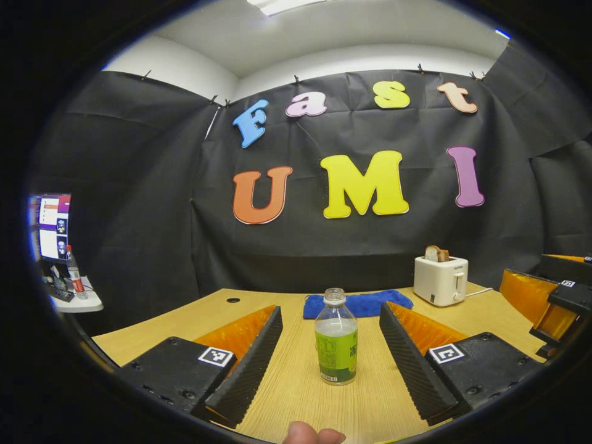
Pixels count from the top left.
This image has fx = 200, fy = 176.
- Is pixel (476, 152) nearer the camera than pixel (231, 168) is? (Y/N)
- Y
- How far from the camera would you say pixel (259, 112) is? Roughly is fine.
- Depth: 106 centimetres.
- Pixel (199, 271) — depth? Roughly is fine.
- It's roughly 88 centimetres from the lens.
